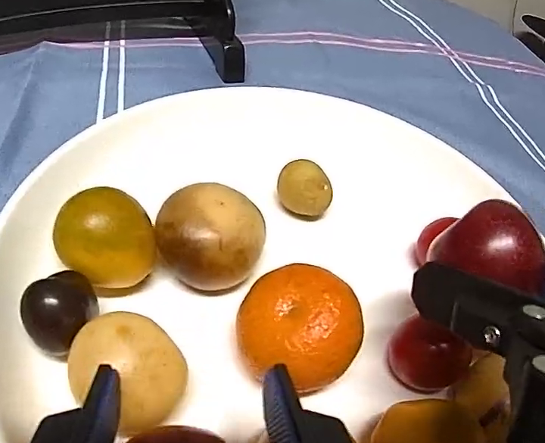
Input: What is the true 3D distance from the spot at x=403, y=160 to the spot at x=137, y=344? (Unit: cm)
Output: 18.2 centimeters
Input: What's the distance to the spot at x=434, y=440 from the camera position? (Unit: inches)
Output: 4.9 inches
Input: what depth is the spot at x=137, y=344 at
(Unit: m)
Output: 0.130 meters
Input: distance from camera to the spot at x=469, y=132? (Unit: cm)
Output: 32.3 centimeters
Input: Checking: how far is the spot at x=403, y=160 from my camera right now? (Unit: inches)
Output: 10.0 inches
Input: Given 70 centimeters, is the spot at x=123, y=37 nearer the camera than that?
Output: yes
